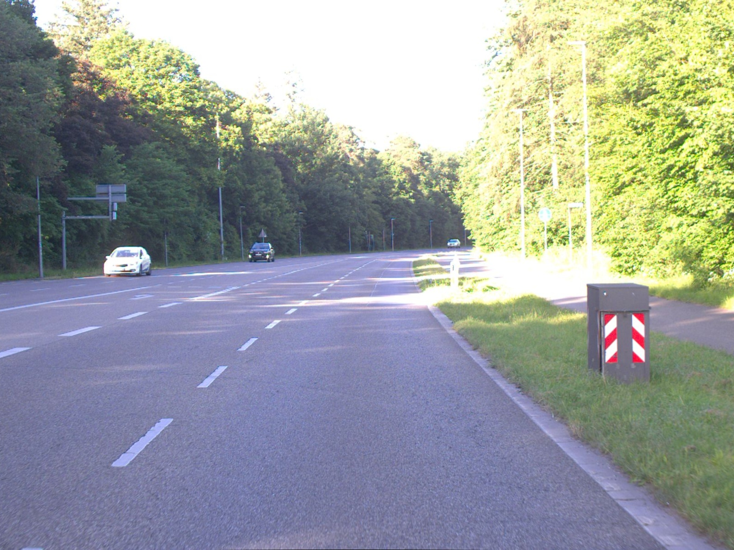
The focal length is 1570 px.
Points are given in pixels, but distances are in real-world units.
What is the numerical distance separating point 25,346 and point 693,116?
22865 mm

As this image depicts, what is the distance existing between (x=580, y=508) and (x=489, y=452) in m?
2.55

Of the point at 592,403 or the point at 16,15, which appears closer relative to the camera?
the point at 592,403

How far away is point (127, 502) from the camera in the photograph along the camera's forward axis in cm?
947

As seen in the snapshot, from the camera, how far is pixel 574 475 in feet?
35.1

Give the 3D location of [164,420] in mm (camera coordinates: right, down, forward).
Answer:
(-1779, 1272, 13828)

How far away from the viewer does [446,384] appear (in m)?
17.6

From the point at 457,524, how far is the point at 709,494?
162 cm

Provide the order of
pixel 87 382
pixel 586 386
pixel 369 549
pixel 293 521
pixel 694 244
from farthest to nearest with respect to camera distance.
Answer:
pixel 694 244 → pixel 87 382 → pixel 586 386 → pixel 293 521 → pixel 369 549

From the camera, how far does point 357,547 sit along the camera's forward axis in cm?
816

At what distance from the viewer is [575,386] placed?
15.8m

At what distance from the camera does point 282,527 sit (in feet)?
28.7

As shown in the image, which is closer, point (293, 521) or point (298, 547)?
point (298, 547)

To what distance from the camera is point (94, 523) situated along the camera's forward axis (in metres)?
8.69

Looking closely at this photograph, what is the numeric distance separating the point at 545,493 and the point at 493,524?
1.27m

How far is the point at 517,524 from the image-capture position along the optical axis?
882 cm

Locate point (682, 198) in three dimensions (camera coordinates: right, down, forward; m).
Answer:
(8.34, -2.00, 41.62)

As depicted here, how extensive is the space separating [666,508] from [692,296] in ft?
93.7

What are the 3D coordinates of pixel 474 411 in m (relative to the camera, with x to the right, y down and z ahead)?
(1.01, 1.28, 14.81)

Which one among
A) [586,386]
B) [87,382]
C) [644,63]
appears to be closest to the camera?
[586,386]

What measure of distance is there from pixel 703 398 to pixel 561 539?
6317 millimetres

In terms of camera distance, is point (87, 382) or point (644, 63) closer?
point (87, 382)

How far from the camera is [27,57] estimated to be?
257 feet
